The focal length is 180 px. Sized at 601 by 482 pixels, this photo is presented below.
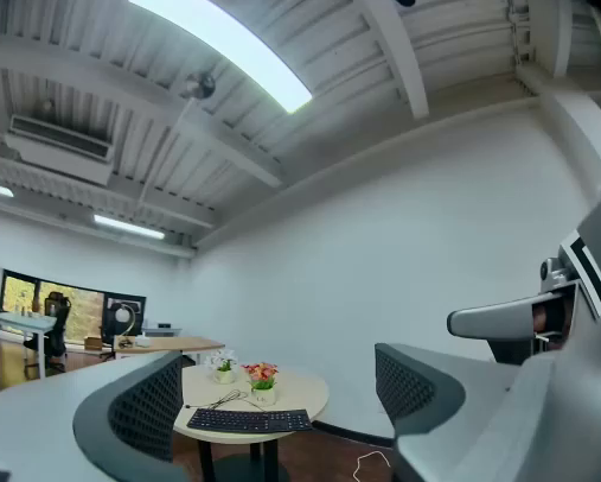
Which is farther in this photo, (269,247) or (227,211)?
(227,211)

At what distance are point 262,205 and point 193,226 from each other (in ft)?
7.993

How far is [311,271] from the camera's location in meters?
1.888

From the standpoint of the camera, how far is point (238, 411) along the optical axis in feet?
1.667

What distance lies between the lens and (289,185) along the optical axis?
2267 millimetres

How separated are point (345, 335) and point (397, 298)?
1.860ft

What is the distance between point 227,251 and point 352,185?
230.4 centimetres

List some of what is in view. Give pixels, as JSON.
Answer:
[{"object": "ribbed white ceiling", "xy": [97, 21]}, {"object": "long light panel", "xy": [222, 37]}]

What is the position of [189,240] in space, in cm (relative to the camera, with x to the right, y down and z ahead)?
(-297.7, -6.9, 430.3)

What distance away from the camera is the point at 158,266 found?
383.0cm

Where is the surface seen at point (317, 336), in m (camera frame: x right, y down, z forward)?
(0.176, 0.943, 1.623)

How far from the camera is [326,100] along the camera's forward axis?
1.615m

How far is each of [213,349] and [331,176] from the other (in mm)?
2519

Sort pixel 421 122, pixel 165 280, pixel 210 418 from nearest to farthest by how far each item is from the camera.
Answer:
pixel 210 418, pixel 421 122, pixel 165 280

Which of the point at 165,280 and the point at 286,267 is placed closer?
the point at 286,267

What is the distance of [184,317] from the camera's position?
3.579 metres

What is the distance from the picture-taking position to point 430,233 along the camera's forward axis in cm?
130.7

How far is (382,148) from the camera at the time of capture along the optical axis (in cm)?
173.6
